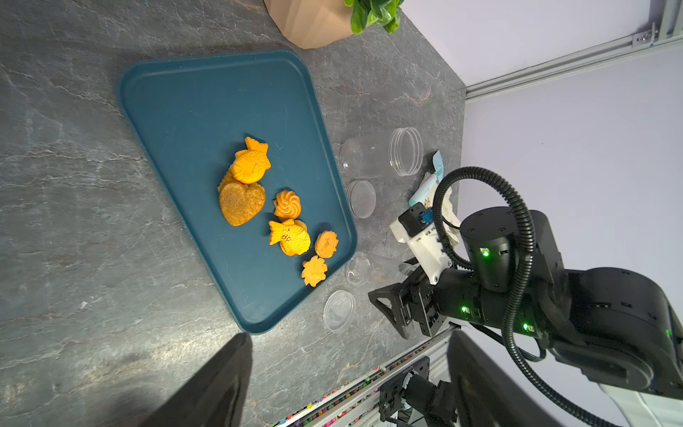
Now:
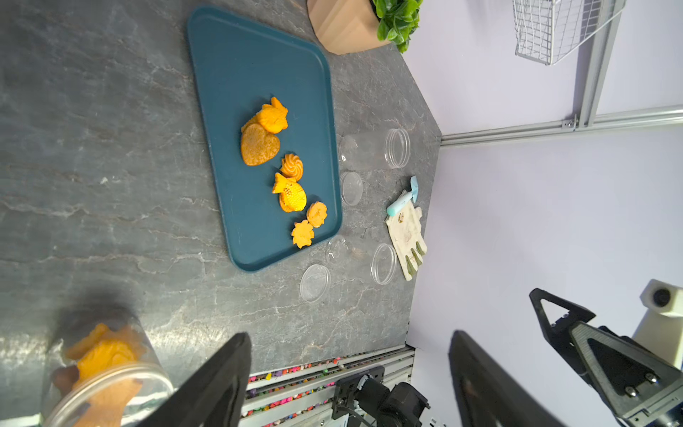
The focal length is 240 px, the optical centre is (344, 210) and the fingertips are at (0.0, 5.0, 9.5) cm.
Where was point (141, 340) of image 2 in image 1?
out of view
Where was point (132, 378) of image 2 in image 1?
out of view
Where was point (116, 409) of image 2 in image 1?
out of view
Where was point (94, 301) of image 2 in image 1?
[113, 415]
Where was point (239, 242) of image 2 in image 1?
[247, 304]
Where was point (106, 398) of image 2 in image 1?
out of view
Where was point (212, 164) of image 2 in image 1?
[195, 240]
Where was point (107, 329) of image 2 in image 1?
out of view
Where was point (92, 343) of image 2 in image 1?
out of view
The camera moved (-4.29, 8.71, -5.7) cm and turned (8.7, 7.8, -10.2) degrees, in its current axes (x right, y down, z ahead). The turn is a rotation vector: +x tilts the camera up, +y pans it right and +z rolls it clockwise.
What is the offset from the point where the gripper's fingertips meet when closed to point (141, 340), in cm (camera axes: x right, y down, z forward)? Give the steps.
In image 1: out of view, so can't triangulate
Depth ≈ 21.0 cm
Right of the camera ≈ -17.8 cm
Down from the camera ≈ 10.7 cm
Offset = (right, down, depth) - fingertips = (-17.8, 10.7, 21.0) - (0.0, 5.0, 9.5) = (-17.8, 5.7, 11.5) cm
Between the fingers? no
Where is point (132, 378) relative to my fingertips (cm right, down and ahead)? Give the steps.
In image 1: out of view, so can't triangulate
Depth ≈ 16.0 cm
Right of the camera ≈ -14.2 cm
Down from the camera ≈ 10.5 cm
Offset = (right, down, depth) - fingertips = (-14.2, 10.5, 16.0) - (0.0, 5.0, 9.5) = (-14.2, 5.5, 6.5) cm
Between the fingers? no
